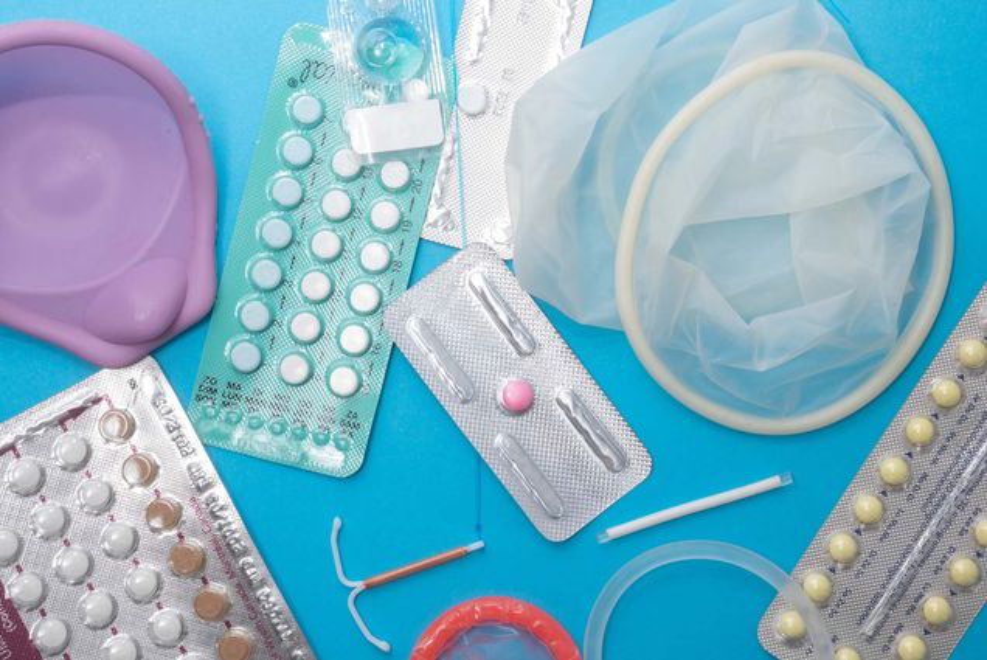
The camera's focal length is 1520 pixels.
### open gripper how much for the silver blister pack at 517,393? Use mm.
About 26 mm.

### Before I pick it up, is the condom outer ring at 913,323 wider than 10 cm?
no

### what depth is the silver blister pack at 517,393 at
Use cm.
It's 29.5 cm away.

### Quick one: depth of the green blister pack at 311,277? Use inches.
11.7 in or so.

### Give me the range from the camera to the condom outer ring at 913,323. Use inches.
It's 11.5 in away.

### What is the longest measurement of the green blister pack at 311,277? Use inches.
It's 3.3 in long.

